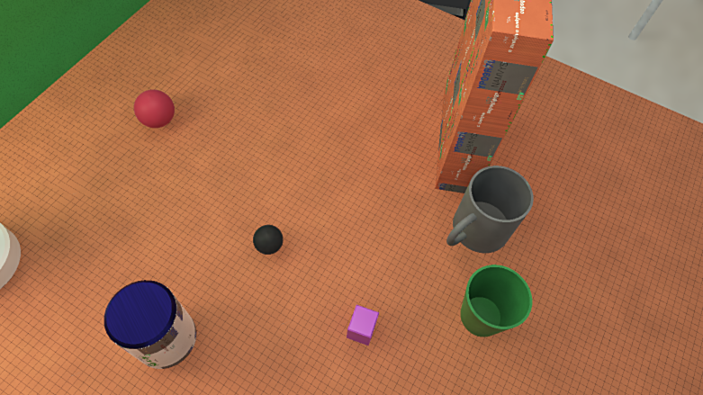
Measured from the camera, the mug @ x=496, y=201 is 750 millimeters away.
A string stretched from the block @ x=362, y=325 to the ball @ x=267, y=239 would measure 163 millimeters.
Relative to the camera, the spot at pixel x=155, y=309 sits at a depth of 562 millimeters.
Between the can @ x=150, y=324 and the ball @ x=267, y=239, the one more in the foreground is the can.
